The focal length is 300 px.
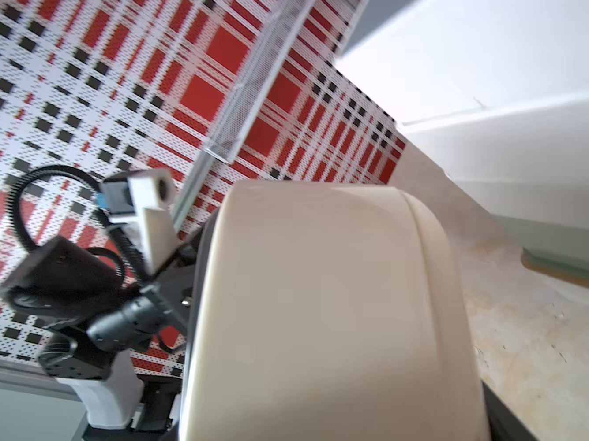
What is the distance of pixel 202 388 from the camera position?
6.5 centimetres

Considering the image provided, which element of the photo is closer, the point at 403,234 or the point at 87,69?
the point at 403,234

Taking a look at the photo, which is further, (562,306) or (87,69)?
(87,69)

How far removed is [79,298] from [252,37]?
0.61 m

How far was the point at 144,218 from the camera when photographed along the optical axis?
275 mm

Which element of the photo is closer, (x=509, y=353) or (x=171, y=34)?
(x=509, y=353)

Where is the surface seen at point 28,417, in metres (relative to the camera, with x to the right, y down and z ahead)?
(-0.559, 0.396, 0.721)

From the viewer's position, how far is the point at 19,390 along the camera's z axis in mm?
668

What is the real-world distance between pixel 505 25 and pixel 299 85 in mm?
695

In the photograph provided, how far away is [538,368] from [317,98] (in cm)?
68.0

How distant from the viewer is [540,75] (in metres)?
0.10

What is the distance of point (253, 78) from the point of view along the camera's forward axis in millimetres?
667

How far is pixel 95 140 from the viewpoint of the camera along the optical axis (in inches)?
25.66

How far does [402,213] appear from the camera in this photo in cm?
8.1

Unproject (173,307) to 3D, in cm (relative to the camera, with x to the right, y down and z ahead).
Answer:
(-9.3, 6.5, 25.2)

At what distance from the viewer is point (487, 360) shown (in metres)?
0.37

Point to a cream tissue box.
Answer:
(324, 313)

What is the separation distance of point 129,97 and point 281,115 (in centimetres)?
31.2
